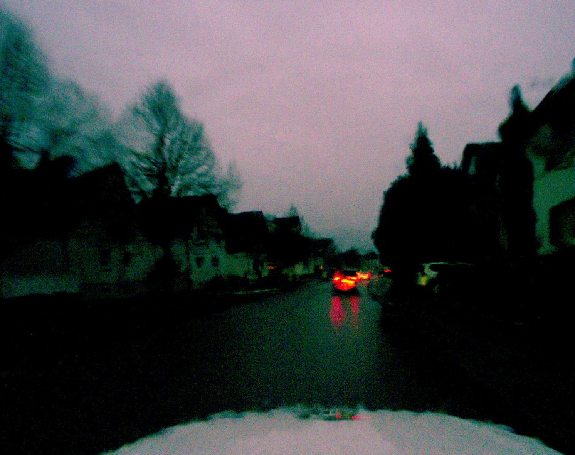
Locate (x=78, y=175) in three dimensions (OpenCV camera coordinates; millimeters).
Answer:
(-5307, -1244, 10360)

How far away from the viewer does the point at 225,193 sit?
71.3 ft

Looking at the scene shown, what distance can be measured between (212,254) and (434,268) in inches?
1112

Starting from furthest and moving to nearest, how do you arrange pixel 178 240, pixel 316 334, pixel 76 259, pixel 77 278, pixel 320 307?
pixel 178 240 > pixel 76 259 > pixel 77 278 > pixel 320 307 > pixel 316 334

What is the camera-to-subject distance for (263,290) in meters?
32.6

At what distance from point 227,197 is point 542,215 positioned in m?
14.5

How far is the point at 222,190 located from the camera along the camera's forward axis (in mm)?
21587

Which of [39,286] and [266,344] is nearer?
[266,344]

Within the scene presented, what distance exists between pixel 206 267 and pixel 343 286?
64.4ft

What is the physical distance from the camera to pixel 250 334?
349 inches

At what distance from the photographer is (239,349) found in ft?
23.5

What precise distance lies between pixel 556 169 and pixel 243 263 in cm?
4330

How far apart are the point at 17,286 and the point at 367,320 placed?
50.7 ft

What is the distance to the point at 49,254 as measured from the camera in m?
24.0

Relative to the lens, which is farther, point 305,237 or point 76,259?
point 305,237

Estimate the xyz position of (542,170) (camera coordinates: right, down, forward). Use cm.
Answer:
(1020, -226, 1437)

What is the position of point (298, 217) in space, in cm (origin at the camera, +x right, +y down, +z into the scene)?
(169, -133, 5354)

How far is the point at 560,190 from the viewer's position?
13081 mm

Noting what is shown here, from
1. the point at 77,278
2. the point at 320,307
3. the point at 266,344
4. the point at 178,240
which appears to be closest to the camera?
the point at 266,344

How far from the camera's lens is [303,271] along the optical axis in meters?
77.6

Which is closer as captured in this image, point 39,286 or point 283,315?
point 283,315

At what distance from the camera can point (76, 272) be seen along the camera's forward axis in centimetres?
2342

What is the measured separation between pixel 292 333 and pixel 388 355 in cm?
310
